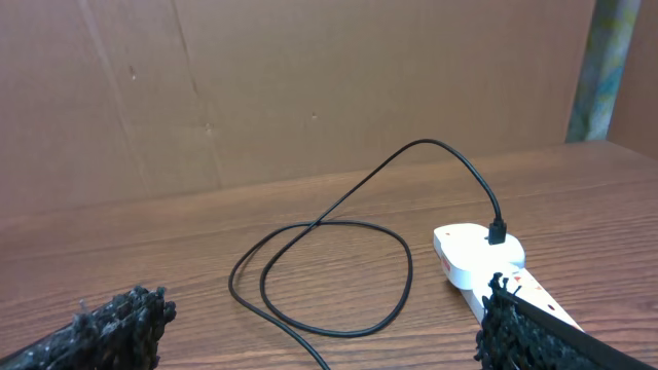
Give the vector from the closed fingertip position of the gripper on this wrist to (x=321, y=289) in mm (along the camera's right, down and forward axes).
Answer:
(-5, 80, 267)

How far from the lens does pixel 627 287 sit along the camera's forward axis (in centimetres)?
31.3

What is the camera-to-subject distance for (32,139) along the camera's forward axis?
59.1cm

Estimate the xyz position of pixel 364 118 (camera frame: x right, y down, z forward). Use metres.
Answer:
(0.069, -0.117, 0.603)

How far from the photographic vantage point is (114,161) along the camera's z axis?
0.615 m

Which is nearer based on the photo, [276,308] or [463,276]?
[463,276]

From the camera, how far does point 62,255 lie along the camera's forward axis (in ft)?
1.613

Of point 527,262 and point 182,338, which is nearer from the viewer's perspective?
point 182,338

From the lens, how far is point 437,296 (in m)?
0.331

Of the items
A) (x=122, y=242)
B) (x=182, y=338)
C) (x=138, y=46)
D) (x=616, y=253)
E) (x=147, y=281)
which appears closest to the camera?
(x=182, y=338)

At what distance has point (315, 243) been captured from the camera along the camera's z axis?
44.1cm

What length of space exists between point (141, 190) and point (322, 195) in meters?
0.360

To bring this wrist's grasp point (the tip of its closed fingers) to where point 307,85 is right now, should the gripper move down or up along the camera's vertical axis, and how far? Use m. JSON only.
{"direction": "up", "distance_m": 0.203}

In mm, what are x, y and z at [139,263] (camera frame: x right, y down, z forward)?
(-252, 108, 447)

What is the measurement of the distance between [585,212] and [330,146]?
1.297 feet

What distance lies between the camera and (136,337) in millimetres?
81

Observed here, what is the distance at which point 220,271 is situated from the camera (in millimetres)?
409

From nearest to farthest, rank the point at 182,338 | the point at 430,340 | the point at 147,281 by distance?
1. the point at 430,340
2. the point at 182,338
3. the point at 147,281

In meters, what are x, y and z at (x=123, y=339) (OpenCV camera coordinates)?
(-0.047, 0.036, 0.077)

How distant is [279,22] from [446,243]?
42.5 cm

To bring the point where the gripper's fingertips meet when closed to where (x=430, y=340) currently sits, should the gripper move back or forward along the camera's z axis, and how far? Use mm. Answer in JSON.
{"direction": "forward", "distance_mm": 193}

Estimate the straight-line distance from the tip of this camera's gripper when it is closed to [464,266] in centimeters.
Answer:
23.9

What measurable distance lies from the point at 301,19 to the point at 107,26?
1.008 ft

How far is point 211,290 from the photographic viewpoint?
1.253ft

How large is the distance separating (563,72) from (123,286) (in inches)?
29.97

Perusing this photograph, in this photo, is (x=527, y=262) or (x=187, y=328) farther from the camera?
(x=527, y=262)

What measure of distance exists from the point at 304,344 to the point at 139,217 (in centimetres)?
42.7
